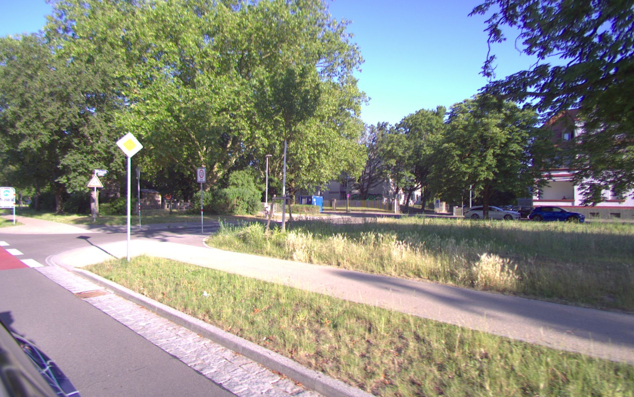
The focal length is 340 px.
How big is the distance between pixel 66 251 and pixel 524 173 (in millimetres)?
30518

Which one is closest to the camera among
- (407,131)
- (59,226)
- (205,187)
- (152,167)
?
(59,226)

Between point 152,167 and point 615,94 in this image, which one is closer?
point 615,94

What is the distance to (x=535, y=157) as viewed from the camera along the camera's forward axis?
27249mm

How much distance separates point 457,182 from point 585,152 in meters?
9.10

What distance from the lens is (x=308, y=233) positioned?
32.4ft

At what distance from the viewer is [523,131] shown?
87.2 ft

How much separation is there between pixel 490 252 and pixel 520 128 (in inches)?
990

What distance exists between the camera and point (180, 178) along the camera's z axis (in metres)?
51.3

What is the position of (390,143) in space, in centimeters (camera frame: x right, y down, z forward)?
(1167, -839, 5333)

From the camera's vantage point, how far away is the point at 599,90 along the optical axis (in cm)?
766

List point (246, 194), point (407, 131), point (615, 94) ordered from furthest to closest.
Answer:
point (407, 131), point (246, 194), point (615, 94)

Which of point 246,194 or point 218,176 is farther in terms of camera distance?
point 218,176

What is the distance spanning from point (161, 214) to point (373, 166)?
46405mm

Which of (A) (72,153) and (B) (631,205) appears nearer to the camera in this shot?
(A) (72,153)

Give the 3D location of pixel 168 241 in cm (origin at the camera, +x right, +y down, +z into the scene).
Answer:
(-485, 136, 1089)

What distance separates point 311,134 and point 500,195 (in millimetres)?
30612

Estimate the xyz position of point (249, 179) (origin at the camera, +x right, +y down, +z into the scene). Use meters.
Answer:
(-6.48, -1.81, 32.38)

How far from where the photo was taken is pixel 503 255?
662 centimetres

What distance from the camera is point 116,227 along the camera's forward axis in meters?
18.2

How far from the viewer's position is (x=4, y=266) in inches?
278

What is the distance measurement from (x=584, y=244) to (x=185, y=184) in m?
57.8

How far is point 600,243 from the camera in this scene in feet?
29.6
